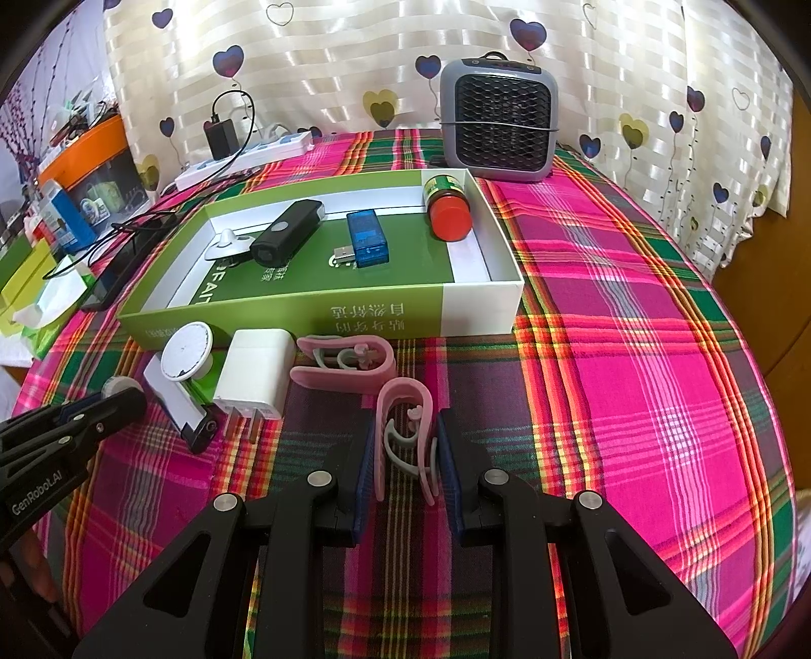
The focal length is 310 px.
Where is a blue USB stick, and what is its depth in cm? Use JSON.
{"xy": [370, 246], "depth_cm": 18.5}
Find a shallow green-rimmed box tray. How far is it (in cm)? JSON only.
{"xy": [482, 296], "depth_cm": 13.4}
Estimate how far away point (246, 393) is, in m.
0.12
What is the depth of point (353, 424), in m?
0.13
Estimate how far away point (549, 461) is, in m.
0.11
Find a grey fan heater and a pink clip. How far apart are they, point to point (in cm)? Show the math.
Grey fan heater: pixel (500, 106), depth ≈ 21.9 cm
Pink clip: pixel (359, 376), depth ≈ 12.9 cm
Gap in the image plane ≈ 25.6 cm
Depth gap = 21.9 − 12.9 = 9.0 cm
Straight-line distance = √(gap in the image plane² + depth gap²) = √(25.6² + 9.0²) = 27.1 cm
